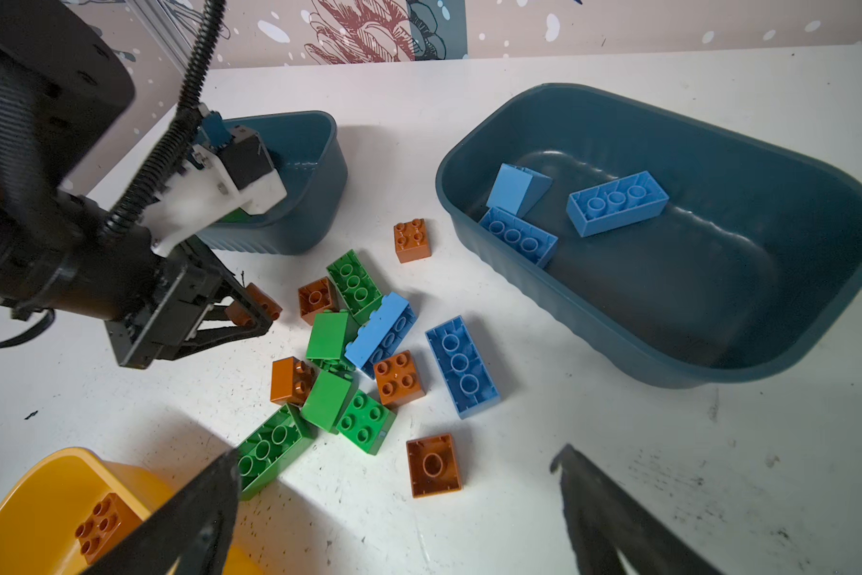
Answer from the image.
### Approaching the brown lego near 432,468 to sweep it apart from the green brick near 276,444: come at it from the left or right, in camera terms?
left

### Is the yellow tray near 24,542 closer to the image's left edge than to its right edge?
yes

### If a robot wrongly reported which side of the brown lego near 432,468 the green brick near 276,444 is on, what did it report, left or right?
right

